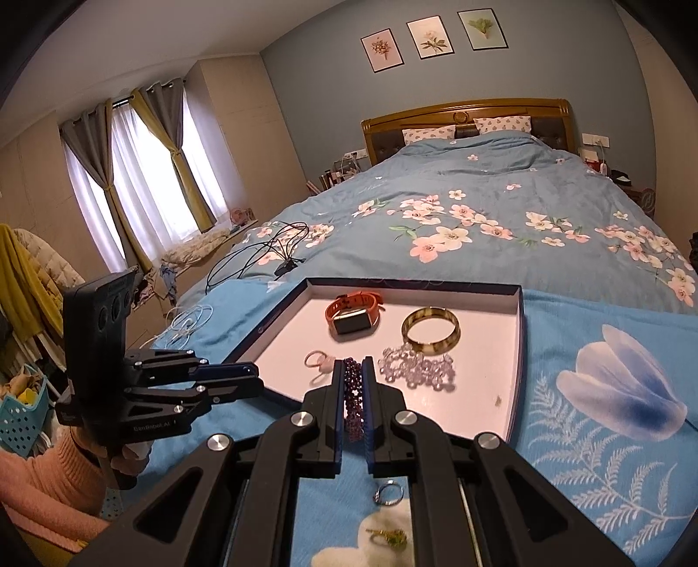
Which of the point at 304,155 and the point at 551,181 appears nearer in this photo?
the point at 551,181

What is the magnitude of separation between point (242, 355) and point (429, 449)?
11.54 inches

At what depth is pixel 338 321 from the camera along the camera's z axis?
0.999ft

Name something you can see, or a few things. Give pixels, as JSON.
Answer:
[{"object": "purple beaded bracelet", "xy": [354, 401]}]

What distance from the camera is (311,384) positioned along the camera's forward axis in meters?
0.268

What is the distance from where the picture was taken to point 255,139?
2236 millimetres

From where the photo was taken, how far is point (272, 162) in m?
2.463

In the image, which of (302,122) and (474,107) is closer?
(474,107)

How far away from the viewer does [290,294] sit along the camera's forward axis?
1.243ft

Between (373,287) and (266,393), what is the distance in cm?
18.6

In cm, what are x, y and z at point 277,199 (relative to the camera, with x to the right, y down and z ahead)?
(-77.5, -108.1, 261.8)

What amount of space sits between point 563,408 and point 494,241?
0.446 metres

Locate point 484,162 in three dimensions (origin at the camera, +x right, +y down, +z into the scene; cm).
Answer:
(75.5, -78.6, 122.8)

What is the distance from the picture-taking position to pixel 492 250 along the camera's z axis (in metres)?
0.486

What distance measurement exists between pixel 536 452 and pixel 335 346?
234mm

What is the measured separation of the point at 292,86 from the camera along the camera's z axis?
6.939 ft

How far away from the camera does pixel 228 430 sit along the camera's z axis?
0.784 ft

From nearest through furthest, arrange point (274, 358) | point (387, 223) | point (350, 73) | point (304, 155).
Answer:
point (274, 358) < point (387, 223) < point (350, 73) < point (304, 155)
